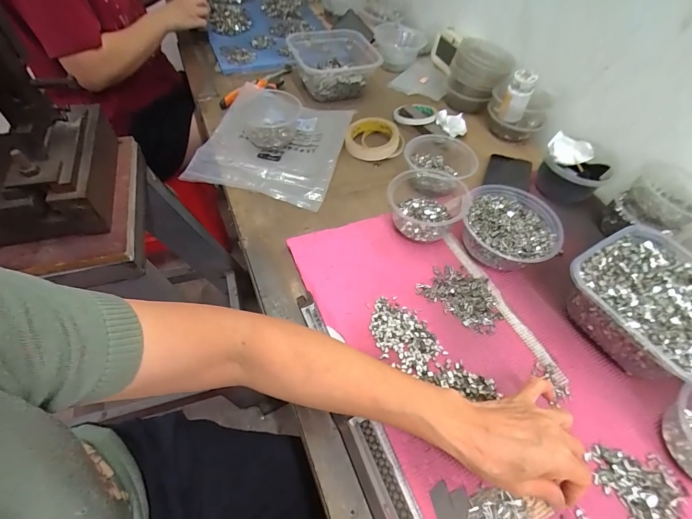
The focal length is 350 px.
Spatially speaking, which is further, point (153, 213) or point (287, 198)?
point (153, 213)

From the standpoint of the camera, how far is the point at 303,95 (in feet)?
2.40

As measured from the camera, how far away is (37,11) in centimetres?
61.5

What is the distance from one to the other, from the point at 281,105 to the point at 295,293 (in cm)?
40.8

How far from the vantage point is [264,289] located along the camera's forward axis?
0.46 meters

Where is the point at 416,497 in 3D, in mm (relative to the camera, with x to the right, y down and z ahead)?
(67, 225, 329)

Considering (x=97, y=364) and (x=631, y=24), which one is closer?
(x=97, y=364)

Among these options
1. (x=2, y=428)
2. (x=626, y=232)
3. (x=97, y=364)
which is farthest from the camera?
(x=626, y=232)

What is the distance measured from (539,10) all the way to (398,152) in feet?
1.18

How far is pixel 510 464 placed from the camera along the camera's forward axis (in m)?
0.28

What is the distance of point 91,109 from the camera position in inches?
23.28

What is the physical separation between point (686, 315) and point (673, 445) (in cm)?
14.3

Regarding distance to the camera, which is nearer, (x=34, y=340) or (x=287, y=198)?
(x=34, y=340)

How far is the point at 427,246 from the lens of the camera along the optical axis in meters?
0.51

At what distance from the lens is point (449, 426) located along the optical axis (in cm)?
29.0

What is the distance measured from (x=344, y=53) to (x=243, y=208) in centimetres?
49.2

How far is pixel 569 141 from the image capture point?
1.804ft

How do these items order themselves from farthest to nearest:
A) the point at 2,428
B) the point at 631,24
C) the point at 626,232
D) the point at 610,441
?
1. the point at 631,24
2. the point at 626,232
3. the point at 610,441
4. the point at 2,428

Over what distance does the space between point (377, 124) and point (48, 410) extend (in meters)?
0.62

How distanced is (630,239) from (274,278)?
467 millimetres

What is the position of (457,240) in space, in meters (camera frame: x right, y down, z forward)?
(0.164, -0.028, 0.514)

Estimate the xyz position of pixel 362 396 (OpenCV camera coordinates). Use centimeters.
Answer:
(1.5, 11.9, 30.0)

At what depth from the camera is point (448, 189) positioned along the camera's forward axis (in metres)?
0.56
